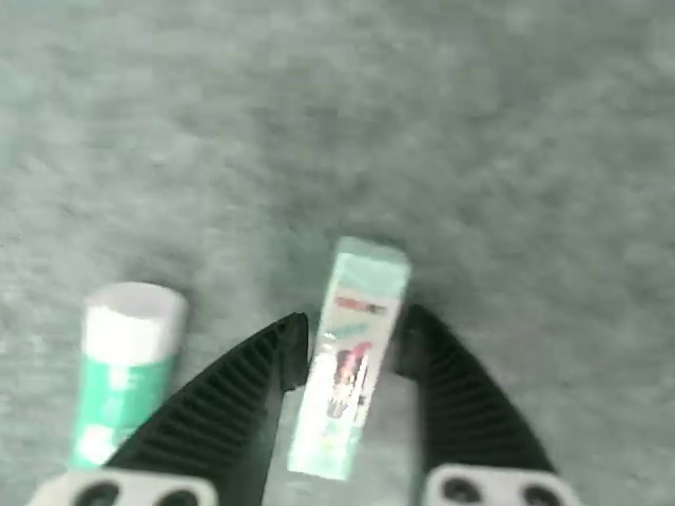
What's the depth of point (464, 164) in this frame, in inches? Format: JSON
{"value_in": 4.0}
How far from the camera would you say point (244, 21) is, in inches? Format: JSON
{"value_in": 3.8}
Report the depth value at point (242, 196). In inches, please. Format: JSON
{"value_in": 4.2}
